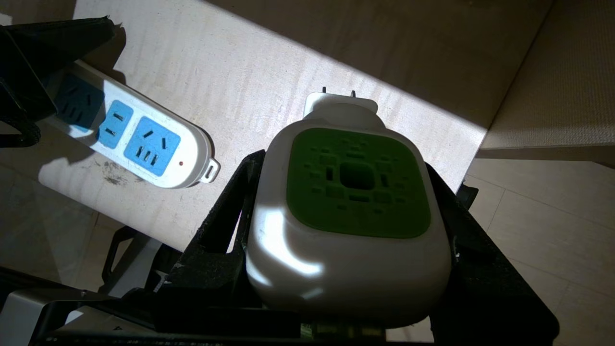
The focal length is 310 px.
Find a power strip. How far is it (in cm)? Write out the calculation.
Position in the image: (159, 145)
Edge pixels: (112, 160), (147, 99)
Size in pixels = √((147 − 112)² + (160 − 99)²) = 70 px
Actual size ≈ 5.7 cm
Depth = focal length × actual size ÷ size in pixels = 310 × 5.7 ÷ 70 = 25.2 cm
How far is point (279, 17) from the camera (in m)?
0.253
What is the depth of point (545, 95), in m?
0.189
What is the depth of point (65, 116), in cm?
25.0
